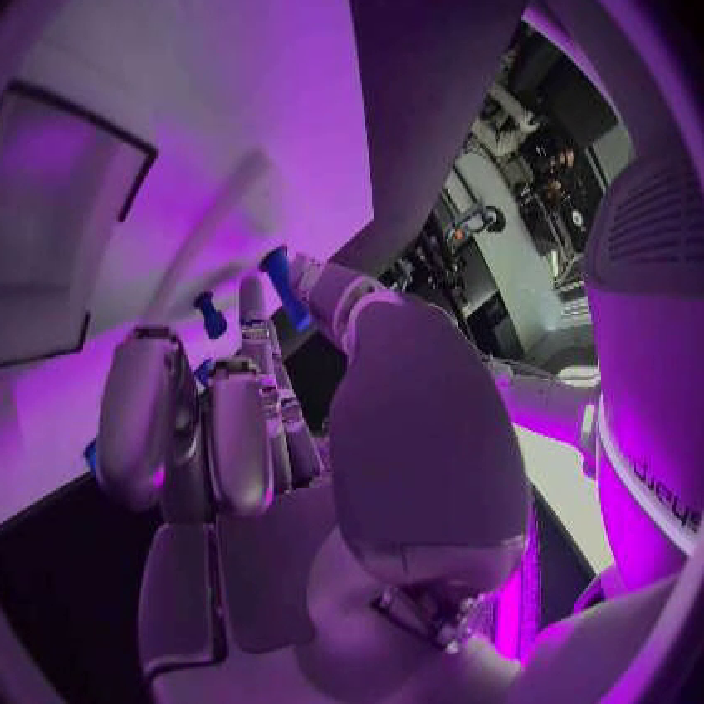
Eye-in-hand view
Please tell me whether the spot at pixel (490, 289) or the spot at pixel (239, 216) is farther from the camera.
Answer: The spot at pixel (490, 289)
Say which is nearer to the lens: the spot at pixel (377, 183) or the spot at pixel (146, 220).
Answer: The spot at pixel (146, 220)
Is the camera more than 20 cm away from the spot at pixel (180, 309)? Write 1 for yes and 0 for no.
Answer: 0
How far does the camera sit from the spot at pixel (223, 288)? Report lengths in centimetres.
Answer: 12.0 cm
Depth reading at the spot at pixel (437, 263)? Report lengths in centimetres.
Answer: 54.0 cm
